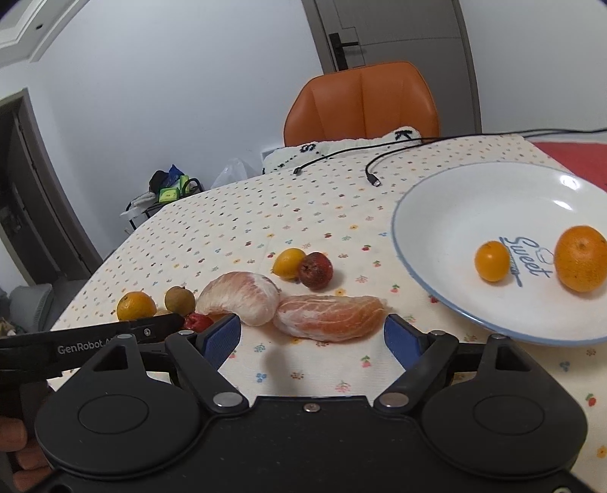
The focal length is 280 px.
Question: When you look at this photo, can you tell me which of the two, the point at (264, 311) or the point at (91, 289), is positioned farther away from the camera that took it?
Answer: the point at (91, 289)

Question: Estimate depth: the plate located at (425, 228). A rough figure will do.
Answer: about 200 millimetres

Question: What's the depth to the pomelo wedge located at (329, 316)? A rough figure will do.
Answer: about 159 millimetres

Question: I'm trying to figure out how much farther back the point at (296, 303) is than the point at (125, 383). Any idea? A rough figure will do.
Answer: about 119 millimetres

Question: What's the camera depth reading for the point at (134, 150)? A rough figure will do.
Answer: about 1749 millimetres

